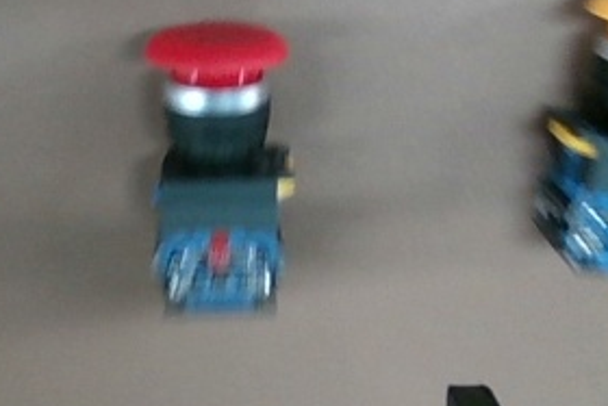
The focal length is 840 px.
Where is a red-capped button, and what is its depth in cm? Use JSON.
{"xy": [213, 55], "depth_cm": 22.0}
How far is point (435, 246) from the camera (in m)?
0.266
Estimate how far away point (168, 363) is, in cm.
27.1
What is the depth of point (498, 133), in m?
0.257
